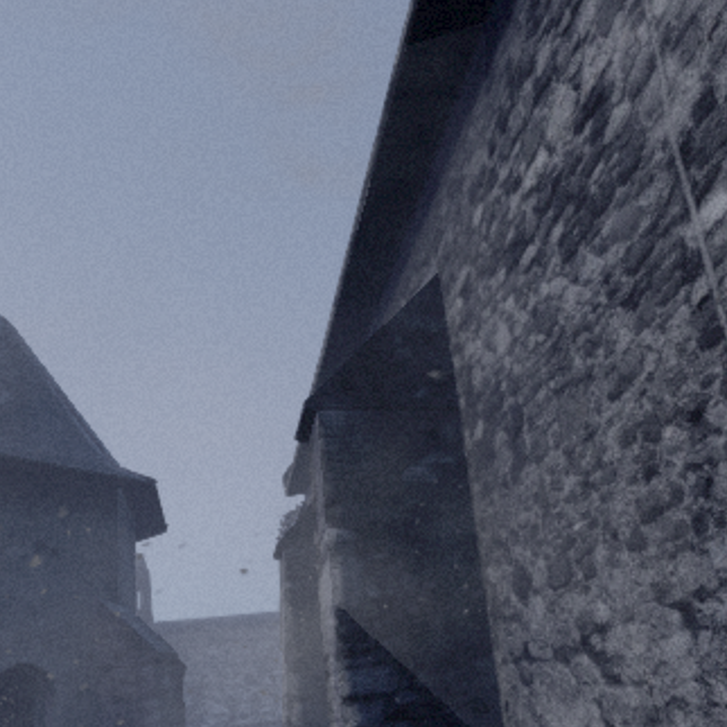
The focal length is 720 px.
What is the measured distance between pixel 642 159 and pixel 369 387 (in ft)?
9.05

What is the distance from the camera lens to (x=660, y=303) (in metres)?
3.02

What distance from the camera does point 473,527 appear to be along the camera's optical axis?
513 centimetres

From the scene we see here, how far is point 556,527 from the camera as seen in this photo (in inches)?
153

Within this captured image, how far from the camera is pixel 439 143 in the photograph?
20.0 feet

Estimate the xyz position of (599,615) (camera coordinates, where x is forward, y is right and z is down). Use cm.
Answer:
(339, 120, 127)

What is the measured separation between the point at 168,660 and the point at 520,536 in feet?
33.1

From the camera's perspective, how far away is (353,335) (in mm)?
8769

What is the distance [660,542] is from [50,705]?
38.5 ft

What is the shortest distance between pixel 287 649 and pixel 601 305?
6619 millimetres

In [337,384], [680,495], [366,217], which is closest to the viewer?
[680,495]

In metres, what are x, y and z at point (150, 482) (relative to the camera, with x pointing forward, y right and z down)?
(13.89, -3.90, 2.31)

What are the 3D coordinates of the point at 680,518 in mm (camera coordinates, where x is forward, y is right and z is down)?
(2801, 1321, 644)

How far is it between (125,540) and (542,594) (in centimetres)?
1245

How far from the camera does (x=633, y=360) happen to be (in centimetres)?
320

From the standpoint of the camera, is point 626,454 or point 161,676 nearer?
point 626,454

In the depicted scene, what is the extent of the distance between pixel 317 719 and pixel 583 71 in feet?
24.4

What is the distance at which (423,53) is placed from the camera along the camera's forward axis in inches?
208

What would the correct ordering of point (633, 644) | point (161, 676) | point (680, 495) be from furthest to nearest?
point (161, 676), point (633, 644), point (680, 495)

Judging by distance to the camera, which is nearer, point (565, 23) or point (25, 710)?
point (565, 23)

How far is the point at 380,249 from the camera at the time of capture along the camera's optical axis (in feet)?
23.9

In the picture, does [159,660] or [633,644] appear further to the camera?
[159,660]

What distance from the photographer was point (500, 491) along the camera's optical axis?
4687mm
